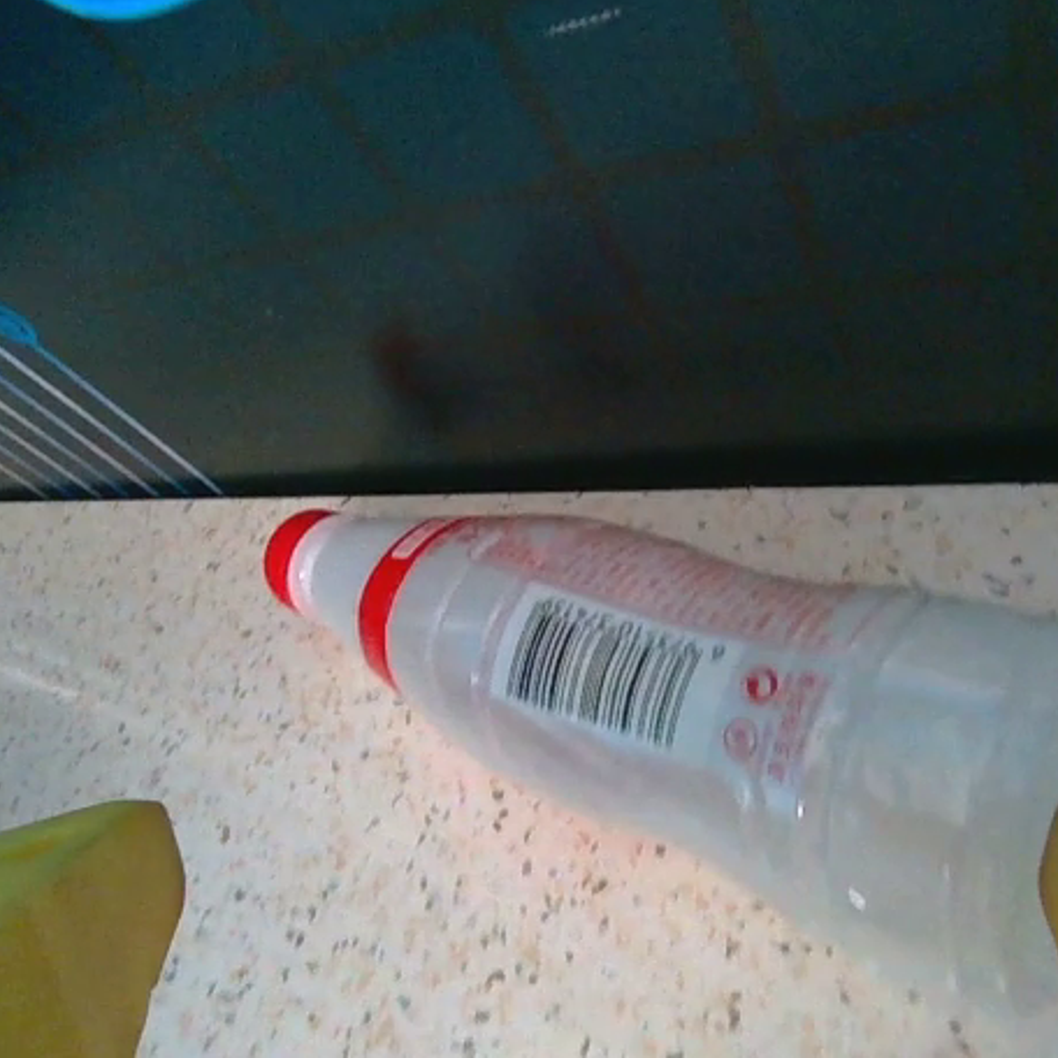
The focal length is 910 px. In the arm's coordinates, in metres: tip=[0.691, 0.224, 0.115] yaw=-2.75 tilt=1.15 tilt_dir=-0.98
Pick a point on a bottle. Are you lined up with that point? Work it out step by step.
Bottle: pixel (711, 701)
Spot straight below the gripper: (819, 992)
Error right in the image ≈ 0.003 m
Error up in the image ≈ 0.029 m
Image right, in the arm's axes = (cos(yaw), sin(yaw)) = (cos(-2.75), sin(-2.75)) = (-0.924, -0.382)
Image up, in the arm's axes = (-sin(yaw), cos(yaw)) = (0.382, -0.924)
Move = error right × image right + error up × image up = 0.003 × (-0.924, -0.382) + 0.029 × (0.382, -0.924) = (0.008, -0.028) m
Target = tip + move = (0.691, 0.224) + (0.008, -0.028) = (0.699, 0.196) m
Length of the move = √(0.008² + (-0.028)²) = 0.029 m
Lined up (within 0.02 m)? 0.029 ≥ 0.02, so no
